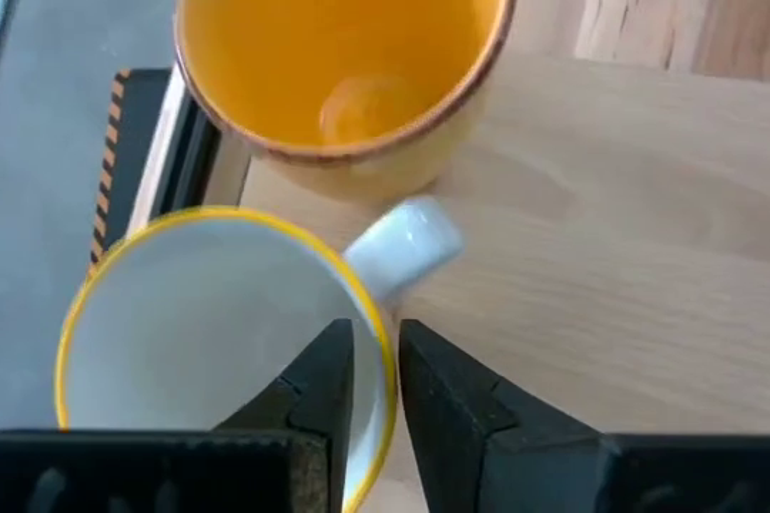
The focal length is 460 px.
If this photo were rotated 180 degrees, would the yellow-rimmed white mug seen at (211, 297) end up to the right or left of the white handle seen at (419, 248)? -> right
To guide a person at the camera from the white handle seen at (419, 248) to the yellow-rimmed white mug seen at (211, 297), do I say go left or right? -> left
